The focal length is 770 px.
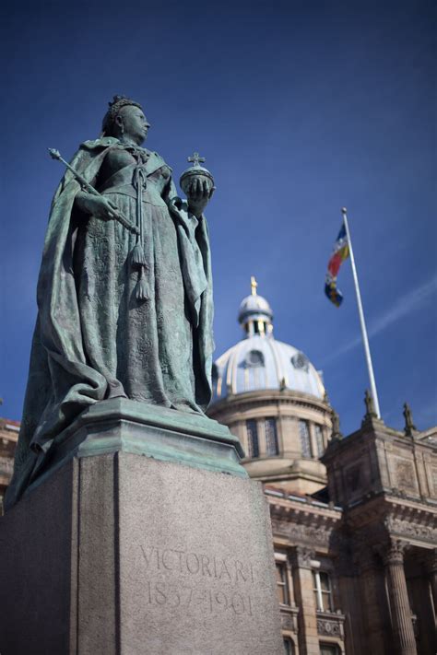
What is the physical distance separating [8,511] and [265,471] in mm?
54739

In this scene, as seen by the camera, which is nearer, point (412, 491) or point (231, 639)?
point (231, 639)

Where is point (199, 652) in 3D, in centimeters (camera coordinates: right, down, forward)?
(-10, 171, 407)

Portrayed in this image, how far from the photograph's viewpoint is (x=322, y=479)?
58.1m

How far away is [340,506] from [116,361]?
4223cm

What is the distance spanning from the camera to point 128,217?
5.71 meters

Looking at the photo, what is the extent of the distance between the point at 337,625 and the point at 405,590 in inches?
158

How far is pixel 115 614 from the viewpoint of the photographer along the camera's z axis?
3.90 meters

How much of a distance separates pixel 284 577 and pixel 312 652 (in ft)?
13.1

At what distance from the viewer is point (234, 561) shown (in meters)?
4.50

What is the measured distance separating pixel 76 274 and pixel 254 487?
199cm

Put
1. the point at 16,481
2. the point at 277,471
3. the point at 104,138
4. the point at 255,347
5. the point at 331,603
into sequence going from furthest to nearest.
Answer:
the point at 255,347
the point at 277,471
the point at 331,603
the point at 104,138
the point at 16,481

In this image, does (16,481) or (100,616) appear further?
(16,481)

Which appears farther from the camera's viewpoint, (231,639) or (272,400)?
(272,400)

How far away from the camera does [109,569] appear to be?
4020mm

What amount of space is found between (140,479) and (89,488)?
11.3 inches

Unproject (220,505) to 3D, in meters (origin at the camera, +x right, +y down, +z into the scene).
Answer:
(0.01, 1.06, 4.62)

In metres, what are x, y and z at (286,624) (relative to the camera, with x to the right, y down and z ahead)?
(3.42, 14.96, 38.97)

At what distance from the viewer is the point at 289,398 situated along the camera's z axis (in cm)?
6372

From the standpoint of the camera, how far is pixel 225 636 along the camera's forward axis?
4215mm

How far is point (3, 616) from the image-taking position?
182 inches

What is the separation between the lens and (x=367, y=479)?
44.0 metres

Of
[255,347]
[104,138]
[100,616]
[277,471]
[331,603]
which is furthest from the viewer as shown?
[255,347]
